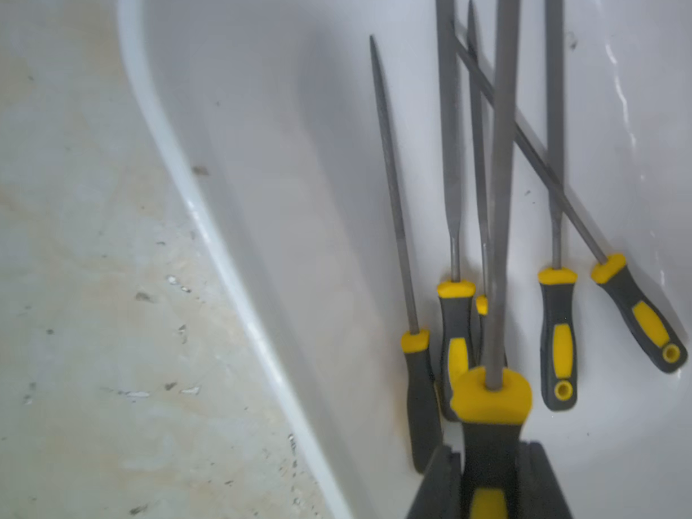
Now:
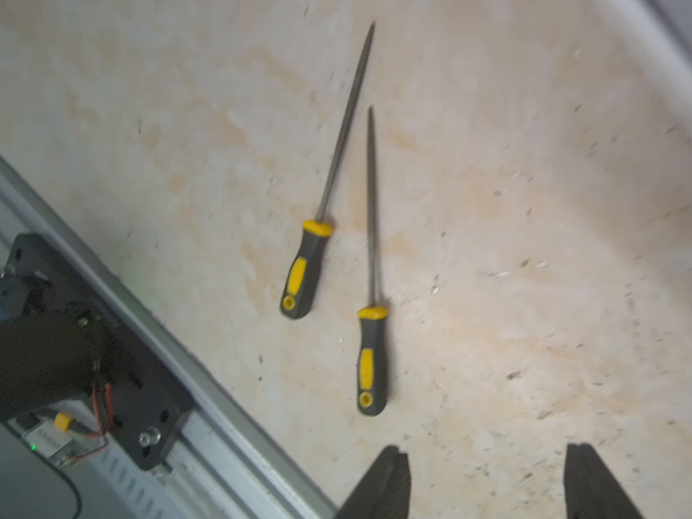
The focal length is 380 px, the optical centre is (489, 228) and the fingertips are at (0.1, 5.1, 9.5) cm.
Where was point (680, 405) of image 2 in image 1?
out of view
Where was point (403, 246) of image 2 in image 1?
out of view
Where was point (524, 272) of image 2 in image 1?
[167, 396]
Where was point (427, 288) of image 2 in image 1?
[16, 396]
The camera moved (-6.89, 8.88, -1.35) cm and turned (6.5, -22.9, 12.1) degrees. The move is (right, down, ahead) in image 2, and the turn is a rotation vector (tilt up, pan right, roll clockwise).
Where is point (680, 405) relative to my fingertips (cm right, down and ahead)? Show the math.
Same point in image 1: out of view, so can't triangulate
Estimated depth ≈ 19.4 cm
Right of the camera ≈ 9.8 cm
Down from the camera ≈ 8.4 cm
From the fingertips = (right, down, depth) - fingertips = (9.8, 8.4, 19.4) - (0.1, 5.1, 9.5) = (9.7, 3.3, 9.9) cm
Between the fingers? no
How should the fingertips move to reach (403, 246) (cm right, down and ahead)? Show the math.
Same point in image 1: out of view, so can't triangulate
Estimated depth ≈ 23.0 cm
Right of the camera = (x - centre x) · depth / focal length = (403 - 489) · 23.0 / 380 = -5.2 cm
Down from the camera = (y - centre y) · depth / focal length = (246 - 228) · 23.0 / 380 = 1.1 cm
From the fingertips = (right, down, depth) - fingertips = (-5.2, 1.1, 23.0) - (0.1, 5.1, 9.5) = (-5.3, -4.0, 13.5) cm
Between the fingers? no
